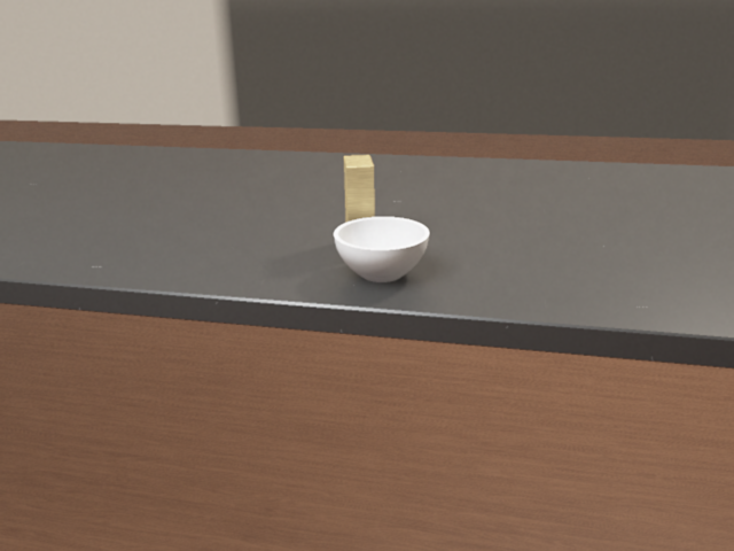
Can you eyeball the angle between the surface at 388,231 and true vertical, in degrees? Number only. 17
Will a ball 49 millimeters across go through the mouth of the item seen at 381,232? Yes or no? Yes
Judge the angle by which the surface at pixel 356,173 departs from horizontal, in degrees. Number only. 90
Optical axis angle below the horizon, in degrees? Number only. 23
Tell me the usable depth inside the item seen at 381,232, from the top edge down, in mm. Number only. 44
